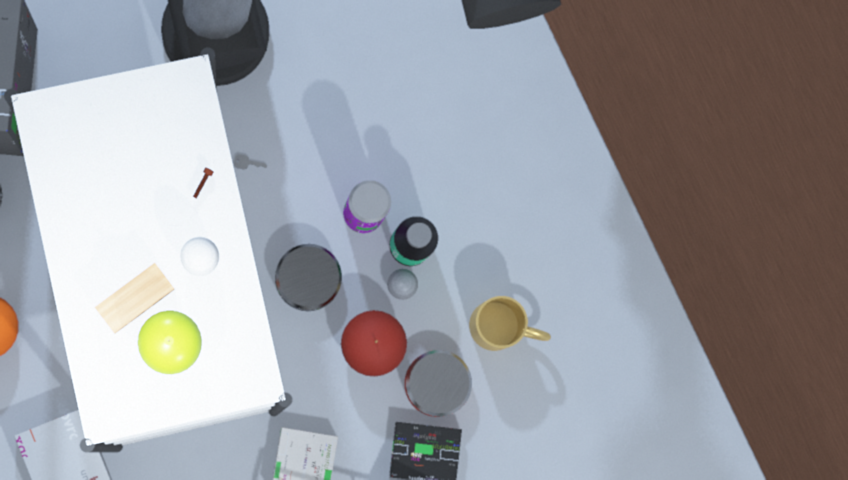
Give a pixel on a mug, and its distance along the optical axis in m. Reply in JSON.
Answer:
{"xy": [502, 324], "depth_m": 2.713}

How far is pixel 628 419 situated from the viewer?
2720mm

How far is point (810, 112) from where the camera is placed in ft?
12.065

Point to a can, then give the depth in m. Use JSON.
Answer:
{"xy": [438, 383], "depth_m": 2.667}

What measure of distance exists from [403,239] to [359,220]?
0.063 metres

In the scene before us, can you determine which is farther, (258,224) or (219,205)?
(258,224)

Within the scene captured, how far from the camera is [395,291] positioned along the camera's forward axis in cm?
267.5

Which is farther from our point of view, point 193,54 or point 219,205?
point 193,54

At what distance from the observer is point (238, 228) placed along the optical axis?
2137mm

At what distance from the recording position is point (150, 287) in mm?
2102

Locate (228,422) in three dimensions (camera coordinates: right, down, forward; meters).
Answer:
(-0.250, 0.233, 2.672)

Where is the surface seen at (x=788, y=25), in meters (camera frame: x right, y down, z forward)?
(0.643, -0.378, 3.690)

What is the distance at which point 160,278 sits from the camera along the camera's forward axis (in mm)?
2103

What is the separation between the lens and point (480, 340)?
2660mm

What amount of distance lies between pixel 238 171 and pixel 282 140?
0.230 ft

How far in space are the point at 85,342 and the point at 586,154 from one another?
0.873 metres

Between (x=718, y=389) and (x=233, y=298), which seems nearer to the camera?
(x=233, y=298)

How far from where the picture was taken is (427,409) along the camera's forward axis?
266.2cm

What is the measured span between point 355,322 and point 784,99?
1310 mm
